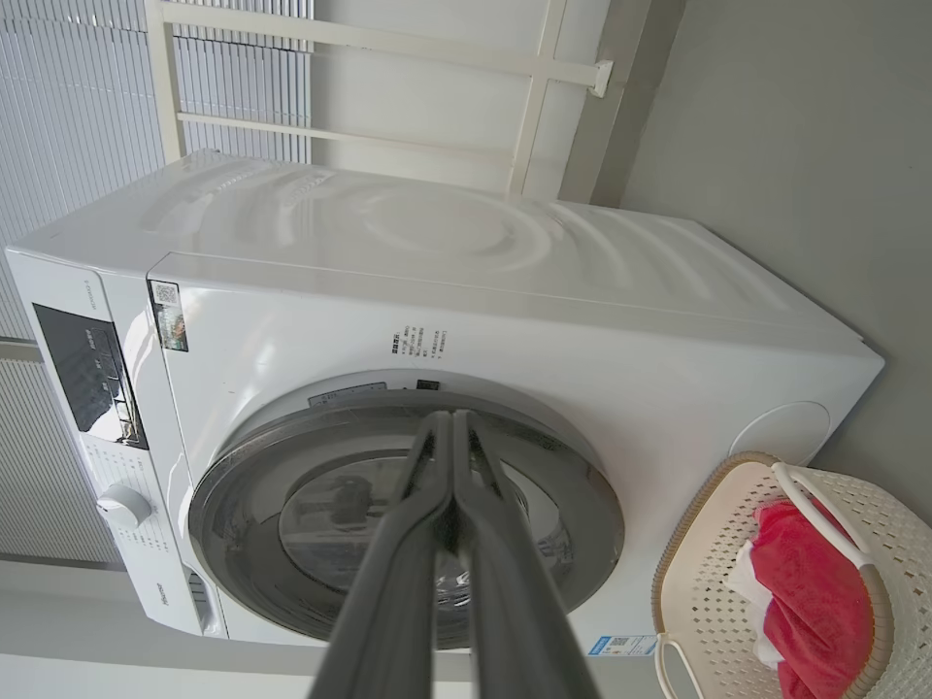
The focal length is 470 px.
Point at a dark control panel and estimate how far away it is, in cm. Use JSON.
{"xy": [94, 373], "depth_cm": 46.2}
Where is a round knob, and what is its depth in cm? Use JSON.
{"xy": [123, 506], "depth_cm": 54.7}
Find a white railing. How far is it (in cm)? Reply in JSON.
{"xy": [535, 74], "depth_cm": 105.4}
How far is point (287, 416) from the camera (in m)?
0.42
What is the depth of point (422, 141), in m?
1.18
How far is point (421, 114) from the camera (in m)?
1.15
